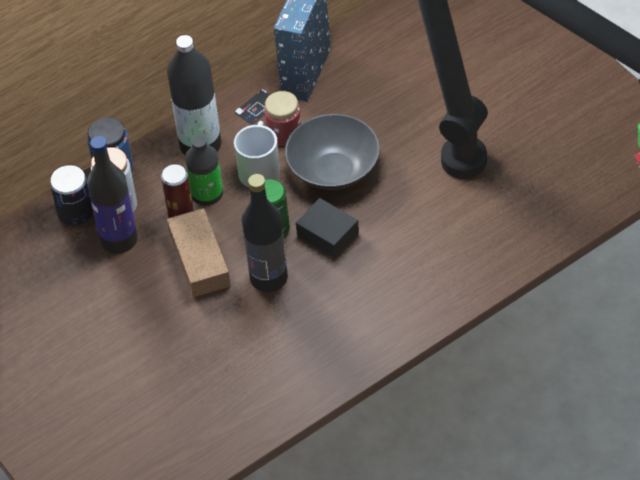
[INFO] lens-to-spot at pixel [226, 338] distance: 14 ft
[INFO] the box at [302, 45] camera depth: 15 ft
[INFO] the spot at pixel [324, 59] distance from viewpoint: 15 ft
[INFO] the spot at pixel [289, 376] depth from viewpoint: 14 ft
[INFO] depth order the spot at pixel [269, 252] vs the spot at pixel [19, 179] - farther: the spot at pixel [19, 179]
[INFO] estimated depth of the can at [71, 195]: 14 ft
